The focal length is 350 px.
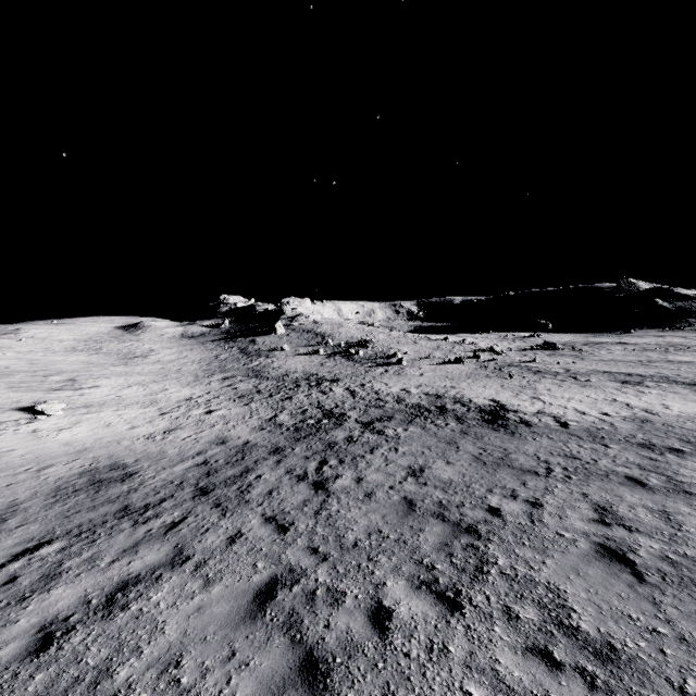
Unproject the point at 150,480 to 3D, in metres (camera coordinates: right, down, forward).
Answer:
(-7.17, 4.80, 12.63)

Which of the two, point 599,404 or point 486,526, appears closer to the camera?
point 486,526

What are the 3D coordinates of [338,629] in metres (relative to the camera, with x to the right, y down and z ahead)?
(-0.13, 3.82, 4.73)

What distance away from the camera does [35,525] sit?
9172mm

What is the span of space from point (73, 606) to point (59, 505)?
6471 millimetres

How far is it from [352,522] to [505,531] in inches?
126

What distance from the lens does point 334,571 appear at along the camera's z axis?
6.11 m

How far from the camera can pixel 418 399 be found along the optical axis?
2534cm

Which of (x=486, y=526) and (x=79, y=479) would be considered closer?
(x=486, y=526)

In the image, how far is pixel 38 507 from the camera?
10.5 m

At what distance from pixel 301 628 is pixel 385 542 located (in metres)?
2.54

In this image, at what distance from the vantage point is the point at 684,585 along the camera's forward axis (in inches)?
198

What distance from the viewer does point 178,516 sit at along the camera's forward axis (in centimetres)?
919

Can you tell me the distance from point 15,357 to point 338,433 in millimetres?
54407

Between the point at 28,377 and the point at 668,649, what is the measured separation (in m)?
47.5

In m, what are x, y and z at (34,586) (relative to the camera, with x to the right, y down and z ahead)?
(-5.79, 4.40, 6.42)

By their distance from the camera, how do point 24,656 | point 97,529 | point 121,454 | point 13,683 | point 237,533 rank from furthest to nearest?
1. point 121,454
2. point 97,529
3. point 237,533
4. point 24,656
5. point 13,683

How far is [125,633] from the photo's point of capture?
5.00m

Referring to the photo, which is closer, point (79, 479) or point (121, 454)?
point (79, 479)

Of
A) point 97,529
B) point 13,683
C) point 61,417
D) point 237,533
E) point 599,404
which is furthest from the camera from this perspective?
point 61,417

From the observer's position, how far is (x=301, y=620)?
4969 mm

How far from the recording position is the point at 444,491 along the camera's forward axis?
9.27m

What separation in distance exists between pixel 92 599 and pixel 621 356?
189 ft
